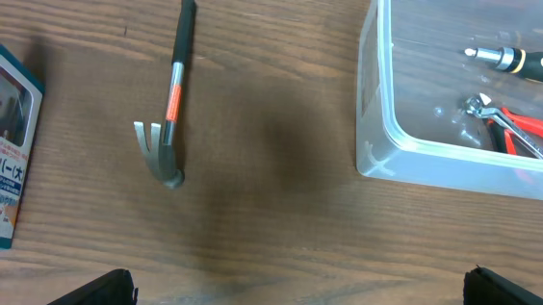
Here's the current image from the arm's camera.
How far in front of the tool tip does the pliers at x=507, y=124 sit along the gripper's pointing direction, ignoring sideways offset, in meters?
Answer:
0.219 m
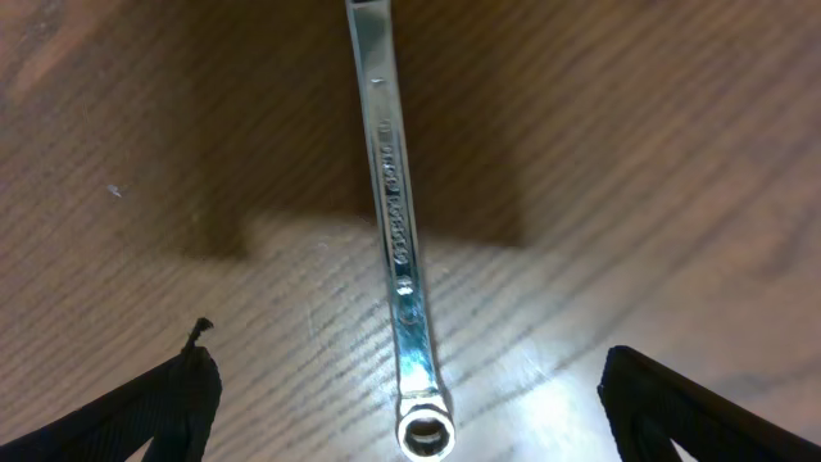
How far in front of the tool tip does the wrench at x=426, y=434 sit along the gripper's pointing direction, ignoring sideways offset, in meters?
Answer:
0.025 m
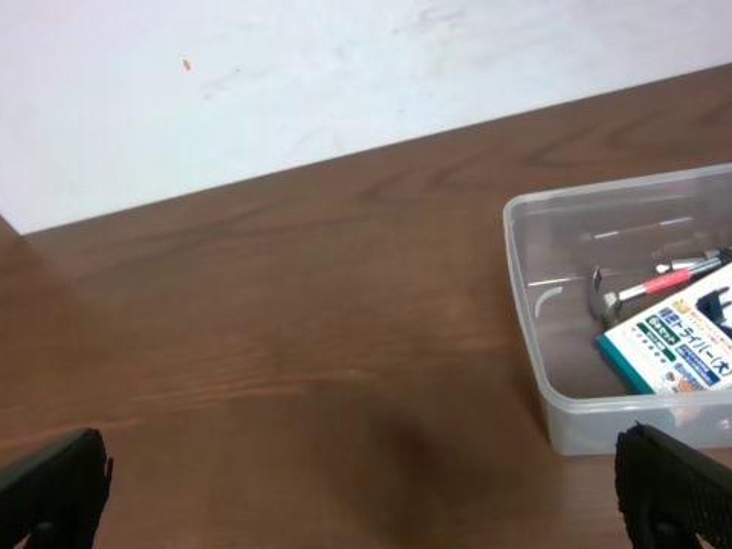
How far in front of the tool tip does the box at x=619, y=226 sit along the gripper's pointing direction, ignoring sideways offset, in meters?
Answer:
0.310 m
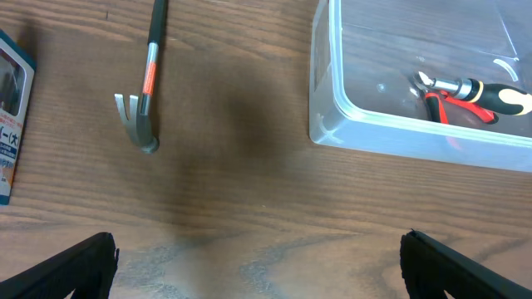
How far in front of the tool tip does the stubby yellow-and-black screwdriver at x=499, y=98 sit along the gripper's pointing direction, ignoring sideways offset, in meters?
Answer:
0.213 m
